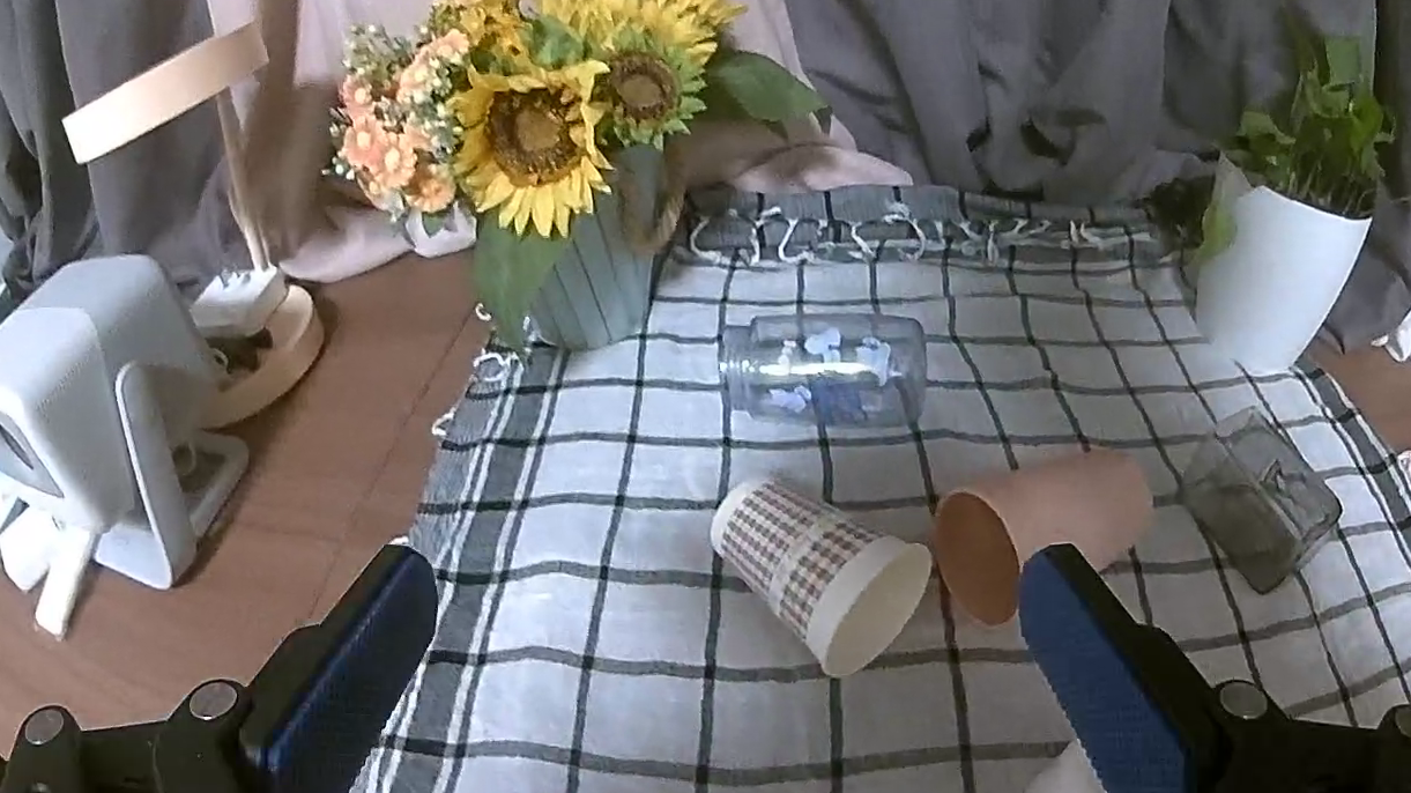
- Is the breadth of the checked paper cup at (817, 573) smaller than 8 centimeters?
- yes
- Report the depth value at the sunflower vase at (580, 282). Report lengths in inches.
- 19.3 inches
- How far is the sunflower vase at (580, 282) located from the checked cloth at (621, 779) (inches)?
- 12.9 inches
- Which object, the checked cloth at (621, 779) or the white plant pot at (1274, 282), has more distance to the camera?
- the white plant pot
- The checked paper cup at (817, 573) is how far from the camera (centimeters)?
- 29.2 centimeters
